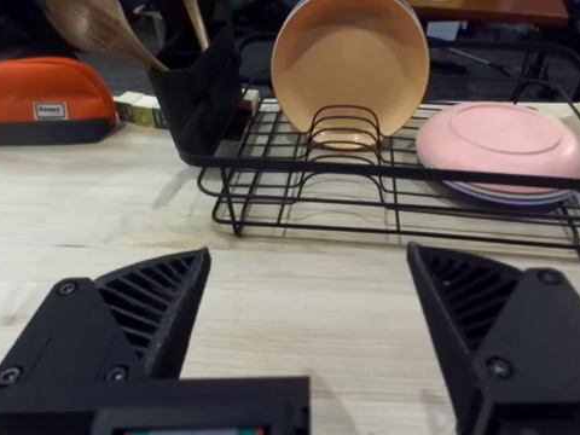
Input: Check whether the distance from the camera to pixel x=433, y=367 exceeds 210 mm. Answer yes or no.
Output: yes
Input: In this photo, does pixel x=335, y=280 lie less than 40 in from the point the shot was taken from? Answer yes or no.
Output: yes
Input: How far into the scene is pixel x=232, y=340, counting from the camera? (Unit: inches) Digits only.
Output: 13.3
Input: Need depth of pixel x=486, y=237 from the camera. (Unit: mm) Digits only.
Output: 415
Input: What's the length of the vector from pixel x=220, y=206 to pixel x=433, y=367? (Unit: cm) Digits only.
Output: 25.7
